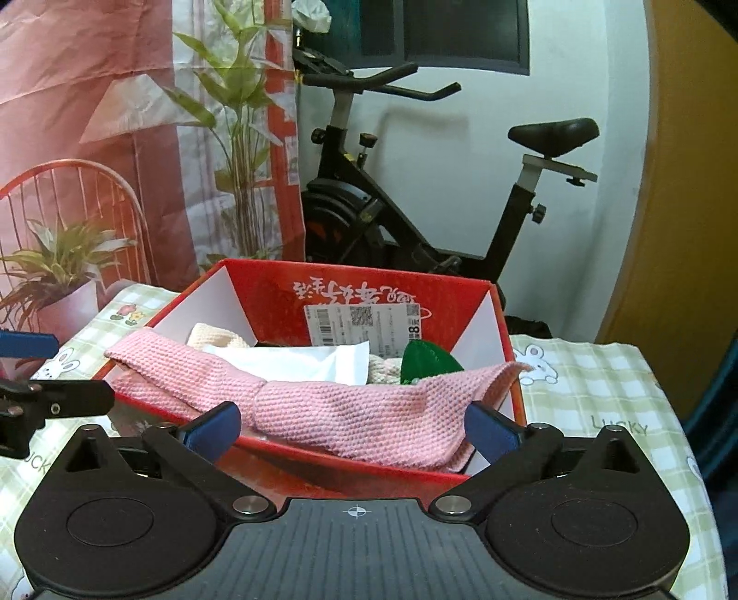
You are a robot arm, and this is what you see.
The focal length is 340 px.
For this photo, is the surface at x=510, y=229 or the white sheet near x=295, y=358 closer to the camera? white sheet near x=295, y=358
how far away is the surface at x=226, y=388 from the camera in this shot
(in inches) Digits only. 9.6
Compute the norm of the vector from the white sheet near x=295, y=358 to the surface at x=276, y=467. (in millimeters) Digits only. 129
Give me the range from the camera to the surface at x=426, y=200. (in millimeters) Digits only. 1194
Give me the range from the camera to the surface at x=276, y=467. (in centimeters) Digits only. 18.1
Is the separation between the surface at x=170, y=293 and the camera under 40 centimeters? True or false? False
